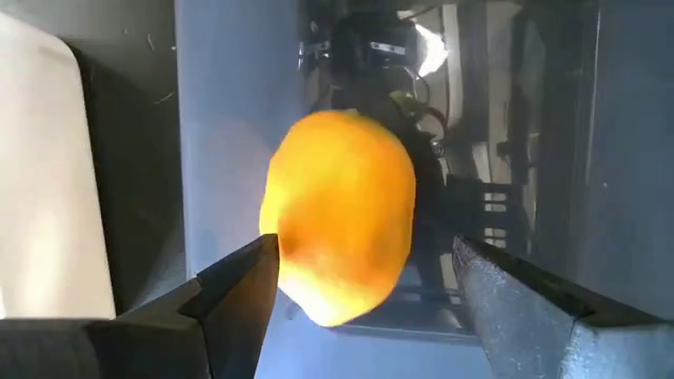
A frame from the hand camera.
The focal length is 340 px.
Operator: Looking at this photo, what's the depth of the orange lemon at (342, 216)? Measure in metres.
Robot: 0.101 meters
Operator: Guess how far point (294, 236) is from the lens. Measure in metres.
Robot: 0.105 meters
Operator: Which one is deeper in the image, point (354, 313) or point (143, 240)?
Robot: point (143, 240)
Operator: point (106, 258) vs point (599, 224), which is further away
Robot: point (106, 258)
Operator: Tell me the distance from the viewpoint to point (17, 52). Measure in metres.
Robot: 0.142 meters
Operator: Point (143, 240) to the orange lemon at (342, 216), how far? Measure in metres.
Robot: 0.138 meters
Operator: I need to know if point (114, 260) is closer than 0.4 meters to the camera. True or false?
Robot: true
